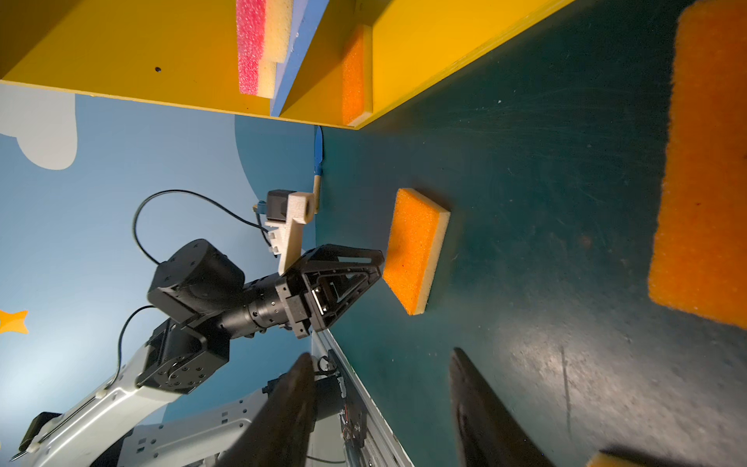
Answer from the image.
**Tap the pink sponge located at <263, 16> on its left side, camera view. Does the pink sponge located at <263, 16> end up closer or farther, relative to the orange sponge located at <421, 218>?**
closer

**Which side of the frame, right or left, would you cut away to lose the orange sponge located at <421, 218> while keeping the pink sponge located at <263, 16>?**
right

